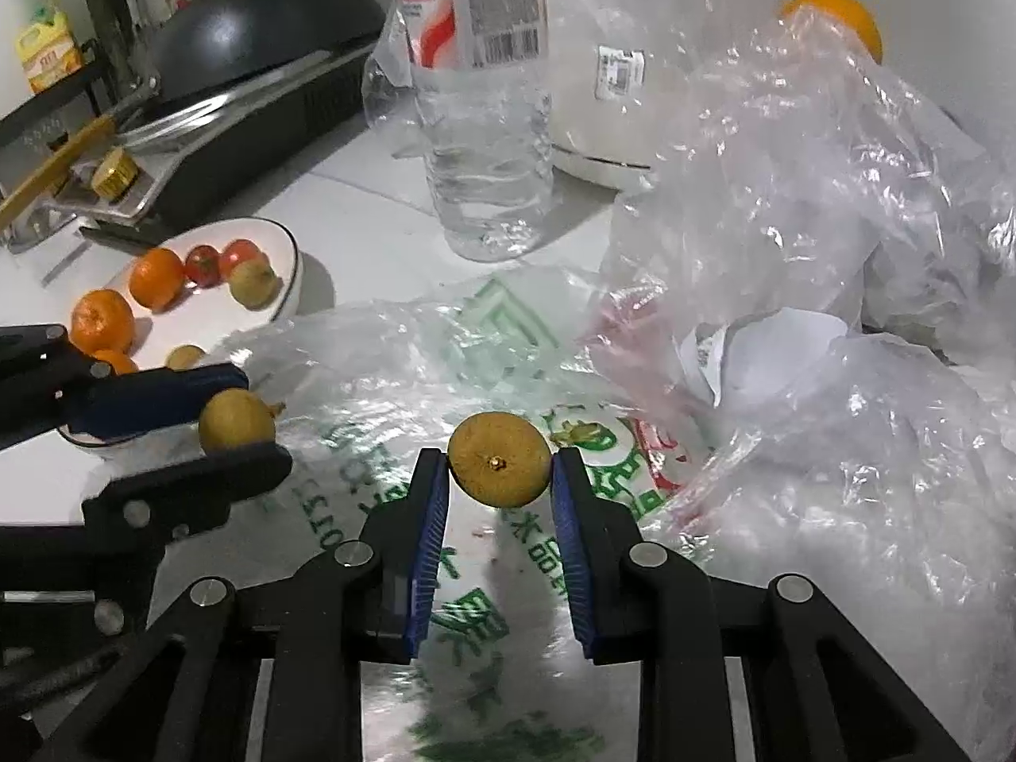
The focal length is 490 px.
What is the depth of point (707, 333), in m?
0.137
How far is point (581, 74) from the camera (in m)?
0.263
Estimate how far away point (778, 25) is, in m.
0.124
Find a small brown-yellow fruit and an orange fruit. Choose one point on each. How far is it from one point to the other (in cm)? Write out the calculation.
Small brown-yellow fruit: at (497, 457), depth ≈ 11.3 cm
Orange fruit: at (157, 277), depth ≈ 24.6 cm
Gap across the image ≈ 21.7 cm
Depth gap = 24.6 - 11.3 = 13.3 cm
Straight-line distance = √(gap across the image² + depth gap²) = √(21.7² + 13.3²) = 25.5 cm
